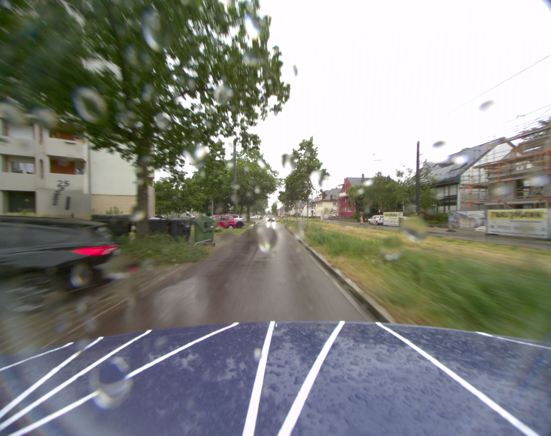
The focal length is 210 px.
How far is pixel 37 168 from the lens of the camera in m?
15.4

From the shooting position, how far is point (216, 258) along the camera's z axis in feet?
26.1

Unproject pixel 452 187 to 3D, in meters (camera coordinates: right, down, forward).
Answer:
(24.27, -4.17, 28.52)

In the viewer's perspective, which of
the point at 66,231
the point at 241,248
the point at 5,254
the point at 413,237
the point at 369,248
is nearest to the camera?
the point at 5,254

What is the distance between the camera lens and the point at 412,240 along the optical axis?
41.6 feet

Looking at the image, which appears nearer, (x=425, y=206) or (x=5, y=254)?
(x=5, y=254)

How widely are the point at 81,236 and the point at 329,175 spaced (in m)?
14.5

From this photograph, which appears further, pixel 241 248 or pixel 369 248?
pixel 241 248

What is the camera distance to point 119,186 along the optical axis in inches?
741

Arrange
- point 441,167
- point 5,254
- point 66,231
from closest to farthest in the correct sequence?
point 5,254
point 66,231
point 441,167

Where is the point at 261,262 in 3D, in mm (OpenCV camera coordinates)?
(-501, 1553, 7218)

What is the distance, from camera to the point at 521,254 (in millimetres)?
8432

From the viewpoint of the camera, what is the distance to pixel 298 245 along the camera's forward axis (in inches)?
411

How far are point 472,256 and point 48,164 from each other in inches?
1024

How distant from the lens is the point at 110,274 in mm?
3786

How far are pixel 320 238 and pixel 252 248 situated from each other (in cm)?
337

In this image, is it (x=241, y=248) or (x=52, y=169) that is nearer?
(x=241, y=248)

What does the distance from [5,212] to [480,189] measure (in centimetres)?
4420

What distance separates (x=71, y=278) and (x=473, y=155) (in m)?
40.9

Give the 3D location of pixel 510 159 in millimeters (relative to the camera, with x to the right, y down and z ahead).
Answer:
(22694, -5639, 20198)

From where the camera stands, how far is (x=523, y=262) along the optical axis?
21.4ft

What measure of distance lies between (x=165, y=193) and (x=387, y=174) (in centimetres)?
3321

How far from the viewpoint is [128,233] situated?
837 cm
